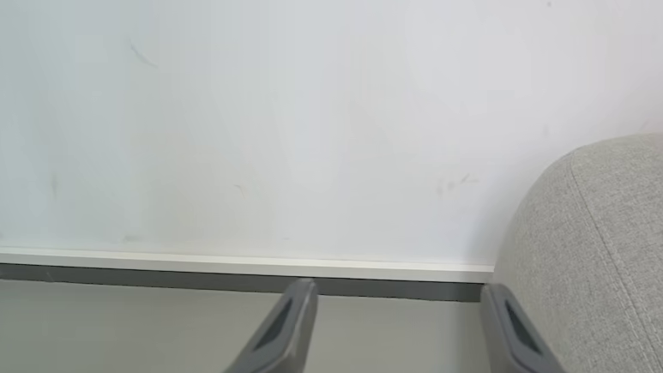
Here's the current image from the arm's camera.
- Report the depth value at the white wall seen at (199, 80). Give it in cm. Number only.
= 53.7
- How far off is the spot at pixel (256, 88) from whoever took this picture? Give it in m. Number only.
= 0.525
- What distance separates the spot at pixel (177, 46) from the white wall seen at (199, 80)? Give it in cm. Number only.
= 3.9
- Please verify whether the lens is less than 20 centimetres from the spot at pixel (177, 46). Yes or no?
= No.
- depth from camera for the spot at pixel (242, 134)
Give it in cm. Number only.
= 55.9
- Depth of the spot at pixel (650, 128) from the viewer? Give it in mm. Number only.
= 438
